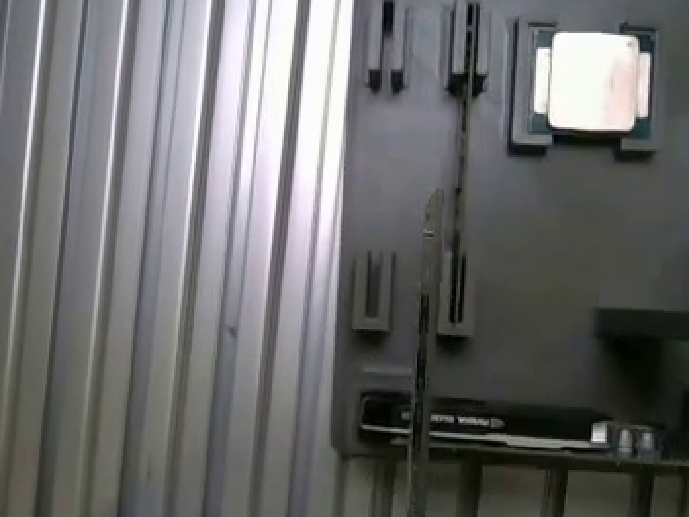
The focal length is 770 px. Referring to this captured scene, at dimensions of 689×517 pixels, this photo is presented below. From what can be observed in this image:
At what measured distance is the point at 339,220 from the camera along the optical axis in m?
0.360

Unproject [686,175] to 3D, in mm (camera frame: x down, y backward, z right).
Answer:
(-37, -345, 152)

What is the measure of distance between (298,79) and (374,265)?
3.82 inches

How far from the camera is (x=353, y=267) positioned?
1.145 feet

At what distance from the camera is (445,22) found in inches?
14.01

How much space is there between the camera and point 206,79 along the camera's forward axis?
0.367 m

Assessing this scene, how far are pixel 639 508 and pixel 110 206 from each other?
0.283 metres

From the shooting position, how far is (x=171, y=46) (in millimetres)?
370

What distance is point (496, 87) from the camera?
0.352 m

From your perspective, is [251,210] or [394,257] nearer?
[394,257]

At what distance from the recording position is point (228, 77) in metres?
0.367

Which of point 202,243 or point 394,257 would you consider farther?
point 202,243

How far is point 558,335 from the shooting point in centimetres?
34.2

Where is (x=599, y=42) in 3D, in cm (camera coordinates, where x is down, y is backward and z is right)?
(-9.3, -33.8, 11.0)

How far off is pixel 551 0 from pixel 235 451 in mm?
250

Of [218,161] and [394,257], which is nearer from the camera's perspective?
[394,257]

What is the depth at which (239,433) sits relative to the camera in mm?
355

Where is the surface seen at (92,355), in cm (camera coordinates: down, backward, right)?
(4.6, -35.9, -11.8)

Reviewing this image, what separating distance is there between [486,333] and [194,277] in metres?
0.137

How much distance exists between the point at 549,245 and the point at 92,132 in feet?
0.713
